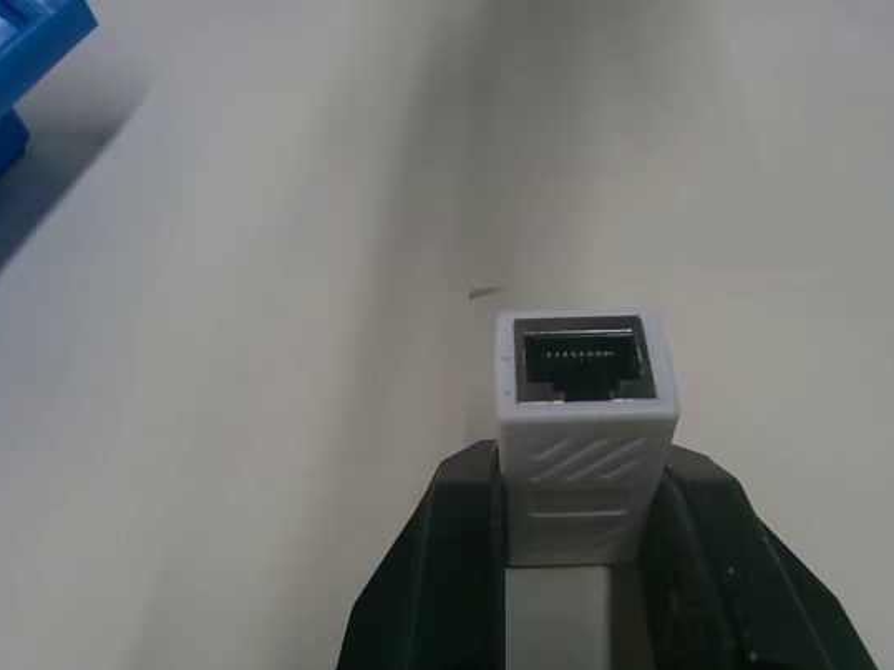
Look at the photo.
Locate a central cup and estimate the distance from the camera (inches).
No central cup in view, so I can't say.

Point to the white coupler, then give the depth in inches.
(584, 415), 2.8 inches

